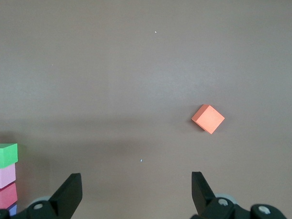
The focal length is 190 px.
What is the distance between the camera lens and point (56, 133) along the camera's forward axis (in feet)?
1.952

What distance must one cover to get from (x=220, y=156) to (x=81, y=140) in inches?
17.76

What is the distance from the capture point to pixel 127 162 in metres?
0.599

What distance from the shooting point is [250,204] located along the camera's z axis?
603mm

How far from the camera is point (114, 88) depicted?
23.00 inches

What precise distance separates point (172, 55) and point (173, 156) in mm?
322

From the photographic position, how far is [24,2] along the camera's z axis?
57.0 cm

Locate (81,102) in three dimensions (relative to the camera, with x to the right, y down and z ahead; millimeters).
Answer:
(-203, -22, 588)

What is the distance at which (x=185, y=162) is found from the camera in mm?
597

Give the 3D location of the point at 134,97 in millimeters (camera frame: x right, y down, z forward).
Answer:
(-37, -37, 585)

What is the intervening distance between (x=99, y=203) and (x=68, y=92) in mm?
373

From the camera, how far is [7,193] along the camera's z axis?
0.573 meters

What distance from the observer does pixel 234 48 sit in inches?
22.47

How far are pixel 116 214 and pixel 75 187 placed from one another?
0.551 metres
